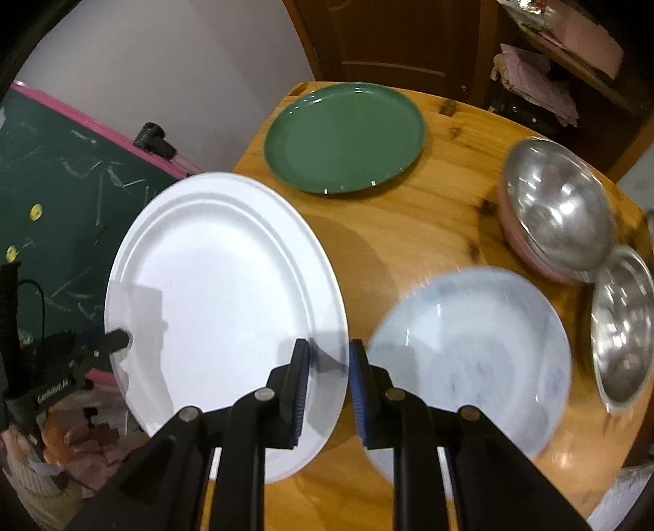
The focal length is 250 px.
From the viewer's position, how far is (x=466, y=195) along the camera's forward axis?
19.9cm

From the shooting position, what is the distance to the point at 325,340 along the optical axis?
0.13 meters

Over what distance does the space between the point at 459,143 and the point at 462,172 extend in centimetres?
4.1

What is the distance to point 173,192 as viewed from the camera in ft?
0.54

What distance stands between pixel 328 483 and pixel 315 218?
0.25 metres

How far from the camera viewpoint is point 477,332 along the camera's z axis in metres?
0.17

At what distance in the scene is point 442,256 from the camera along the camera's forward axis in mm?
195

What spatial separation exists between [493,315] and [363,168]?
0.18 m

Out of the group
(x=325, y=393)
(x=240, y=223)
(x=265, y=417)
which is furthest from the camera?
(x=240, y=223)

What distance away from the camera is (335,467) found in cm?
17.7

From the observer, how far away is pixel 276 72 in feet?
2.75

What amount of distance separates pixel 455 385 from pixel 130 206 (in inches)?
23.02

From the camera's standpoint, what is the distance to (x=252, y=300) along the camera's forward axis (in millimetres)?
159

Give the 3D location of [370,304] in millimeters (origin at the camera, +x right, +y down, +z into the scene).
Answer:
(35, 19, 202)

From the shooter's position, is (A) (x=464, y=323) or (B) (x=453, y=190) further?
(B) (x=453, y=190)

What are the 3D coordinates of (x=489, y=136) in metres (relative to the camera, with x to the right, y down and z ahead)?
(0.184, -0.165, 0.205)

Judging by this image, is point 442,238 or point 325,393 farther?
point 442,238
